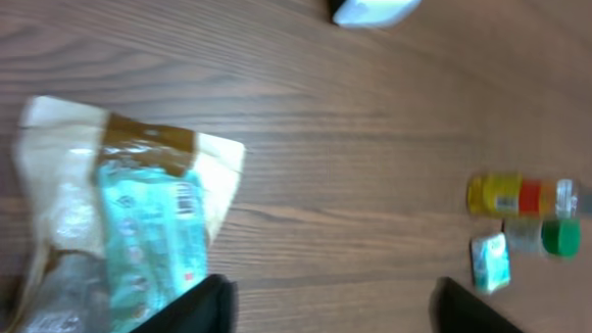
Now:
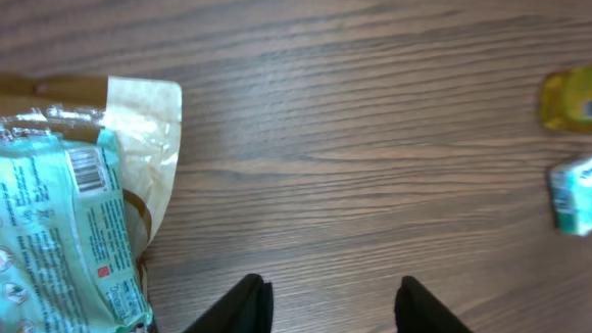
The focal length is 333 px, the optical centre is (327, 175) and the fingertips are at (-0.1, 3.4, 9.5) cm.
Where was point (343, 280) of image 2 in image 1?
[329, 310]
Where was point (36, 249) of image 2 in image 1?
[154, 252]
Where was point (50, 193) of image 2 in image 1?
[164, 212]
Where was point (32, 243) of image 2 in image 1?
[152, 247]
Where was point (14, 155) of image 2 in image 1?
[143, 181]
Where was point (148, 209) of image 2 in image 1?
[209, 235]
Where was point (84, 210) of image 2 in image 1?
[180, 228]
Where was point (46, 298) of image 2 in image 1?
[160, 290]
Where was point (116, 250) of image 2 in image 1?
[199, 262]
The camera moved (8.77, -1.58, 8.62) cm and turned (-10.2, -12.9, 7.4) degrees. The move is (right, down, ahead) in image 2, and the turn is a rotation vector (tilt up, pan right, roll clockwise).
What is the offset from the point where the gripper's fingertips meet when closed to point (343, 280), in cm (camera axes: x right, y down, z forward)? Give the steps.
Same point in image 1: (329, 310)
Lens distortion: small
Corrected for the turn = (329, 310) rotated by (10.2, 12.9, -7.4) degrees = (417, 242)
Disparity in x = 417 − 343 = 74 px
Pixels from centre = 417 − 327 = 90 px
Depth = (focal length × move right − pixels from centre × move ahead) ÷ disparity = (333 × 8.77 − 90 × 8.62) ÷ 74 = (2920.41 − 775.8) ÷ 74 = 2144.61 ÷ 74 = 29.0 cm
Right of the camera = (x − centre x) × depth ÷ focal length = (343 − 327) × 29.0 ÷ 333 = 1.4 cm
Down from the camera = (y − centre y) × depth ÷ focal length = (280 − 175) × 29.0 ÷ 333 = 9.1 cm
Offset = (right, down, depth) − fingertips = (1.4, 9.1, 29.0) − (-0.1, 3.4, 9.5) = (1.5, 5.7, 19.5) cm
Would the fingertips close on that exact spot? no
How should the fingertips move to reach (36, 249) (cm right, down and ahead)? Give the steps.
Same point in image 1: (154, 252)
Lens distortion: small
Corrected for the turn = (154, 252) rotated by (10.2, 12.9, -7.4) degrees = (250, 202)
Disparity in x = 250 − 36 = 214 px
Pixels from centre = 250 − 327 = -77 px
Depth = (focal length × move right − pixels from centre × move ahead) ÷ disparity = (333 × 8.77 − (-77) × 8.62) ÷ 214 = (2920.41 − (-663.74)) ÷ 214 = 3584.15 ÷ 214 = 16.7 cm
Right of the camera ≈ -14.8 cm
Down from the camera ≈ 3.8 cm
Offset = (right, down, depth) − fingertips = (-14.8, 3.8, 16.7) − (-0.1, 3.4, 9.5) = (-14.7, 0.4, 7.2) cm
Would the fingertips close on that exact spot? no
